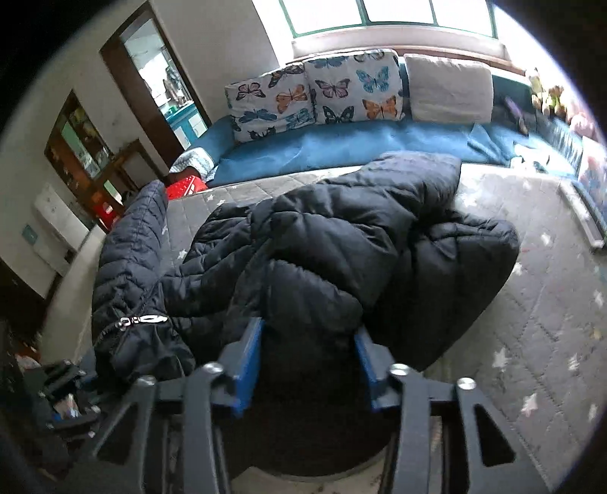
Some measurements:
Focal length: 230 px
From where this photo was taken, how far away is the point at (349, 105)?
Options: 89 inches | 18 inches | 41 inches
41 inches
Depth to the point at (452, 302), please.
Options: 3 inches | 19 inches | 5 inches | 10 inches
5 inches
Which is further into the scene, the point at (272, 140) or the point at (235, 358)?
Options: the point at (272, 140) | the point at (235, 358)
the point at (272, 140)
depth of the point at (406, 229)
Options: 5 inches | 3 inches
5 inches
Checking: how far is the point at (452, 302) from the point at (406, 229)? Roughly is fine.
2 inches.
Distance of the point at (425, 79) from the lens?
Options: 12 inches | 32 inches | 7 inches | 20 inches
32 inches
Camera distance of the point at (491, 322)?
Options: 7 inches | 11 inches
7 inches
